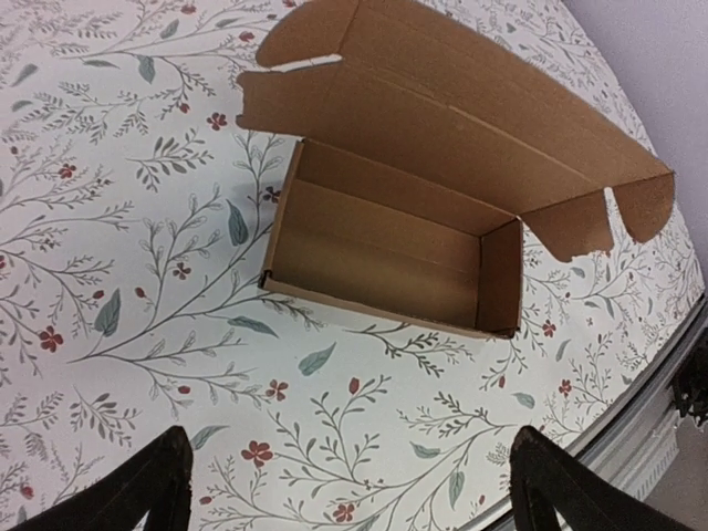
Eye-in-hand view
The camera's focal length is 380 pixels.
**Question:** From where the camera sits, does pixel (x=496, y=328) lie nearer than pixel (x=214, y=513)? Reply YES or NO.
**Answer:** NO

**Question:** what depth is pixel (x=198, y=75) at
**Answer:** 282mm

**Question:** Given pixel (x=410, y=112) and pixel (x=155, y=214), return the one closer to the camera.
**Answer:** Pixel (x=410, y=112)

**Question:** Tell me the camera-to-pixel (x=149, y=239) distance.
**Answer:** 239mm

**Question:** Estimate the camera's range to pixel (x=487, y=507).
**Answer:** 261mm

